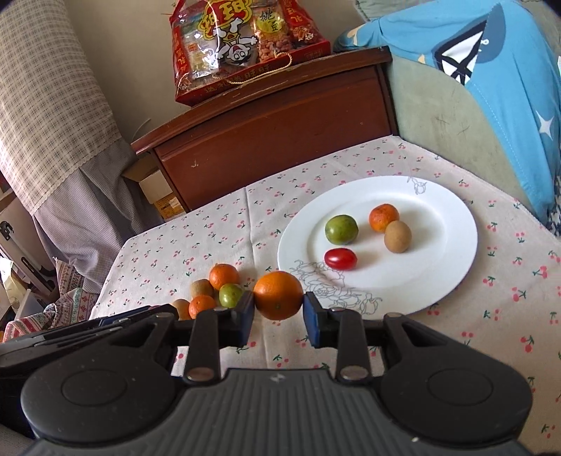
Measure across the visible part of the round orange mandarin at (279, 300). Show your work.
Actual size ≈ 2.8 cm
Opposite edges: (272, 271), (284, 319)
Size in the image = √((284 − 272)² + (319 − 271)²) = 49 px
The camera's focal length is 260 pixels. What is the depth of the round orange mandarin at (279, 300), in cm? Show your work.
Depth = focal length × actual size ÷ size in the image = 260 × 2.8 ÷ 49 = 14.9 cm
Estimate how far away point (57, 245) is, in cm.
52.2
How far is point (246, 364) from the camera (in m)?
0.196
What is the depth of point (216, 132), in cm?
42.2
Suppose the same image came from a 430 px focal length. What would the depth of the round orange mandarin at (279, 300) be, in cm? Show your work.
Depth = focal length × actual size ÷ size in the image = 430 × 2.8 ÷ 49 = 24.6 cm
